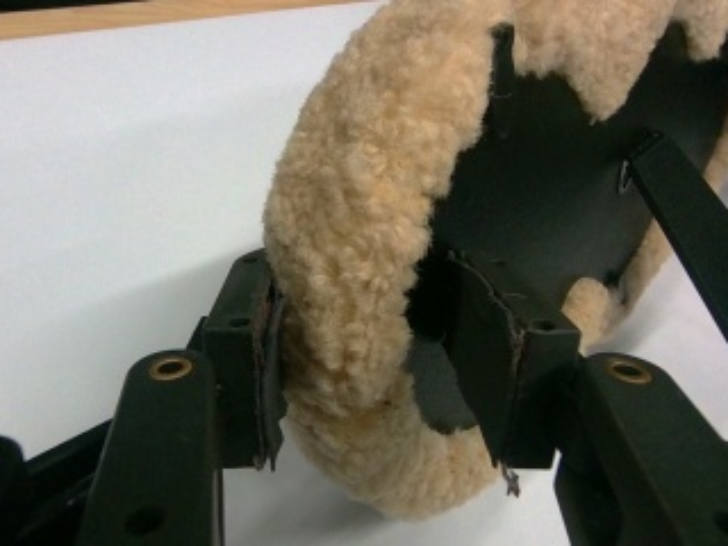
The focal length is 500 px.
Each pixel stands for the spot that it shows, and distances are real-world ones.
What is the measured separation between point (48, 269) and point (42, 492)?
147mm

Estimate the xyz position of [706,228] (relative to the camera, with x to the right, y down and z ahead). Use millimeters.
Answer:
(115, -15, 175)

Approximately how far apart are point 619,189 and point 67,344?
0.653 ft

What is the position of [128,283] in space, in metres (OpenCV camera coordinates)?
(-0.091, 0.004, 0.183)

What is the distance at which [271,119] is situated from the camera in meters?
0.283

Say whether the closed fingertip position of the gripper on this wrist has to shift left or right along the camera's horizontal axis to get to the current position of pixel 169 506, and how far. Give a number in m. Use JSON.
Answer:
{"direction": "left", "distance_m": 0.020}

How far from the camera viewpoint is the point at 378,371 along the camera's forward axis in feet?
0.296

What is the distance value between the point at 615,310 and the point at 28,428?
0.732 feet

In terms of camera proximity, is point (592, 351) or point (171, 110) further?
point (171, 110)

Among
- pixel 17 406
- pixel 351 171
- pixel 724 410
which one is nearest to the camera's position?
pixel 351 171

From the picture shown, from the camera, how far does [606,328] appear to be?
216 millimetres

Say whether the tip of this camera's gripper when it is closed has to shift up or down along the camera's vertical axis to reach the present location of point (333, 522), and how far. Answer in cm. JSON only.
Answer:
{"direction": "down", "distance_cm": 6.5}

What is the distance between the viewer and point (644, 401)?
0.066m

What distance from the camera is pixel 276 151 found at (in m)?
0.262

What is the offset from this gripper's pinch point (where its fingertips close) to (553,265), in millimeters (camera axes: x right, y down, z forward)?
(62, -10, 54)

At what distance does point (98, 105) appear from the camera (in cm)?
25.6

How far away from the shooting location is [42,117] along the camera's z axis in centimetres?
23.9

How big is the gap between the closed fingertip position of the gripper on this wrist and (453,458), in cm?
5.2

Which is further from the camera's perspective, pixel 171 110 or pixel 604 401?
pixel 171 110

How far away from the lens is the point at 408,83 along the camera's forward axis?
3.21 inches

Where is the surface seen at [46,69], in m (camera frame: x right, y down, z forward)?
(-0.184, -0.118, 0.269)

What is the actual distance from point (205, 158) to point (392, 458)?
19.2 centimetres

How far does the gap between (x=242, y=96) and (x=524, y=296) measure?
256 millimetres

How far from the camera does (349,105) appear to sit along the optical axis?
8.4cm

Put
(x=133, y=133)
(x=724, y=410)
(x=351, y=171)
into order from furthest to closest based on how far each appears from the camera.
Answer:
(x=133, y=133) > (x=724, y=410) > (x=351, y=171)

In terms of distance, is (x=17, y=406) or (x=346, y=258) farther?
(x=17, y=406)

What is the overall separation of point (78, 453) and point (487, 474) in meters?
0.118
